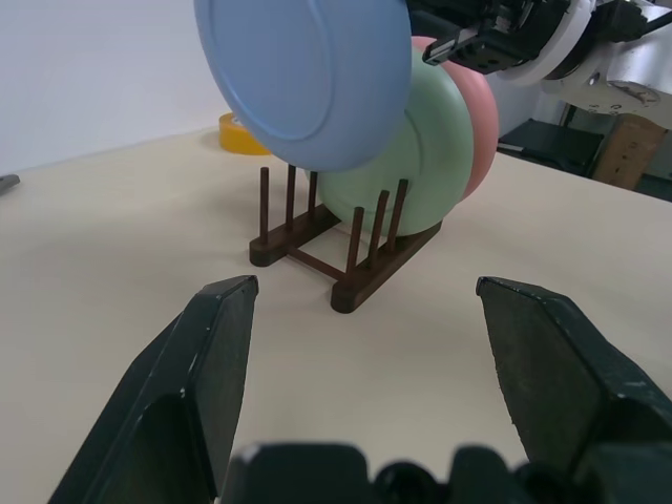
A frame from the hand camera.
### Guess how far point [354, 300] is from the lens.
~13.0 in.

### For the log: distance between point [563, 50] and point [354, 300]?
~8.3 in.

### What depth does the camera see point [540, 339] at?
~3.0 in.

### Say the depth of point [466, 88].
~13.9 in.

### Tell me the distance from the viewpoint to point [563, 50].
~8.2 in.

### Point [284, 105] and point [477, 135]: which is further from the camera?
Point [477, 135].

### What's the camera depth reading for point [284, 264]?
~15.1 in.

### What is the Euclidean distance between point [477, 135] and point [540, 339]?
~12.8 in.

